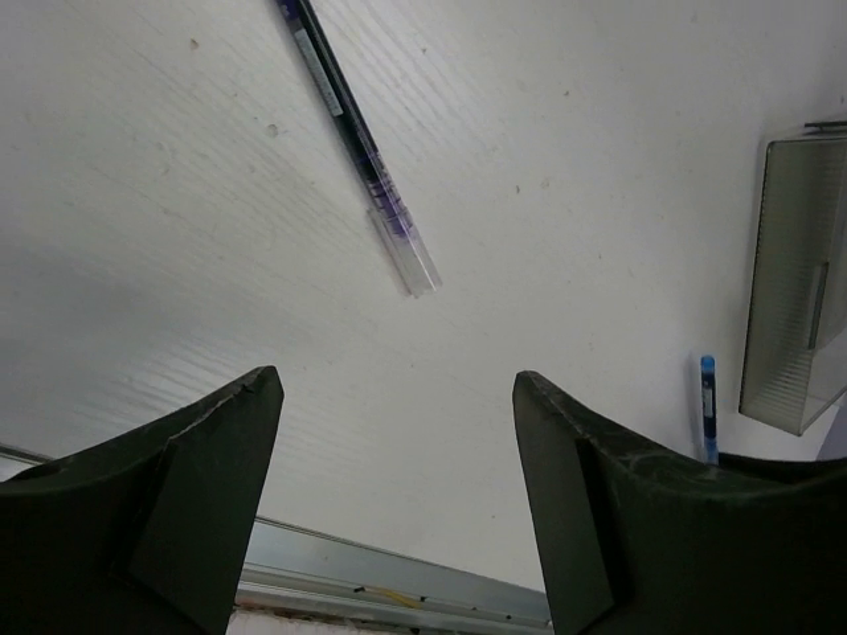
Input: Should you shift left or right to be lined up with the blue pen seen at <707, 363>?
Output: right
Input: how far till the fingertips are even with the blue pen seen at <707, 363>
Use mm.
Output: 150 mm
